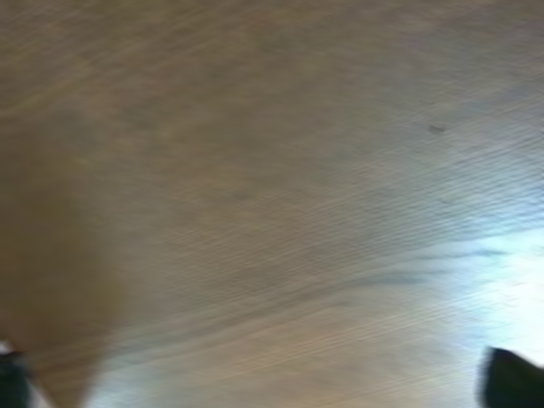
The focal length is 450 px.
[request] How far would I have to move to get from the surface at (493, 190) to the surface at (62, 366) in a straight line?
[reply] about 298 millimetres
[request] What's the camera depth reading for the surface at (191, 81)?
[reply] about 231 millimetres
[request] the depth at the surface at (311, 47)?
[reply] about 225 millimetres
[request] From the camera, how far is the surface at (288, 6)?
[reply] about 218 millimetres
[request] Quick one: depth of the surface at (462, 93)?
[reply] about 231 millimetres
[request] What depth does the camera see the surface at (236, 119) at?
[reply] about 238 millimetres
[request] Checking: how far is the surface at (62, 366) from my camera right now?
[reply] about 299 millimetres
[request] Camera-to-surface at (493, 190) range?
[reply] about 249 millimetres
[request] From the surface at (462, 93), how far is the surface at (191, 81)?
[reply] about 139 millimetres
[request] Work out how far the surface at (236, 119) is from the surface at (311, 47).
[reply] about 53 millimetres
